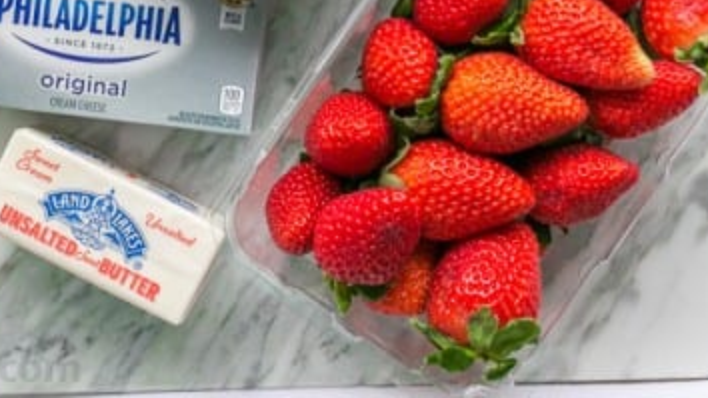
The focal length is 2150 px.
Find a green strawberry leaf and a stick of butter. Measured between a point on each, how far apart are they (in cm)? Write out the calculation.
Green strawberry leaf: pixel (481, 345), depth ≈ 75.6 cm
Stick of butter: pixel (103, 223), depth ≈ 81.5 cm
Gap across the image ≈ 13.9 cm
Depth gap = 81.5 − 75.6 = 5.9 cm
Straight-line distance = √(gap across the image² + depth gap²) = √(13.9² + 5.9²) = 15.1 cm
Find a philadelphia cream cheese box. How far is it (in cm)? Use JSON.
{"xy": [91, 35], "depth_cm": 82.4}
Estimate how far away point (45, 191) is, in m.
0.815
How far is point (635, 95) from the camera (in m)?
0.770
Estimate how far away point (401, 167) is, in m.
0.774
